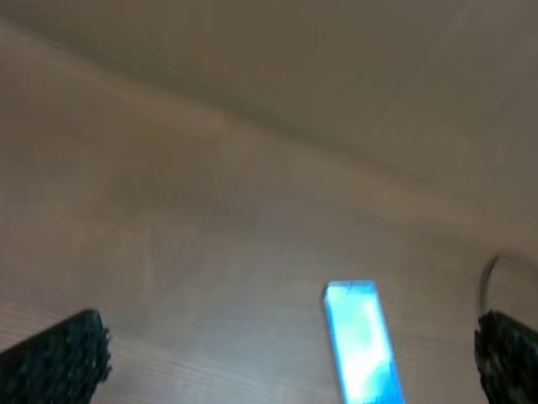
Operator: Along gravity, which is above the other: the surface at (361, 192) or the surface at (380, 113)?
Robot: The surface at (380, 113)
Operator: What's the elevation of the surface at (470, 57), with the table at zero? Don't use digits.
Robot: Ten inches
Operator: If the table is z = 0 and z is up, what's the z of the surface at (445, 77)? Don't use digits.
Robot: Nine inches
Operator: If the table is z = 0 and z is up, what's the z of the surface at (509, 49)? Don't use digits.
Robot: Eleven inches
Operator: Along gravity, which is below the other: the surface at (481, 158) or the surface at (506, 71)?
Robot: The surface at (481, 158)
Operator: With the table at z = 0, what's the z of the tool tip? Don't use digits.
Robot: Fourteen inches
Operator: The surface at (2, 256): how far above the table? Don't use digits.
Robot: Zero inches
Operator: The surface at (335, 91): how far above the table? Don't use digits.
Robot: Five inches
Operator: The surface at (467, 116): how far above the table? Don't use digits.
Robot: Seven inches
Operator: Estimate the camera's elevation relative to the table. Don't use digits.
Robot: Seventeen inches
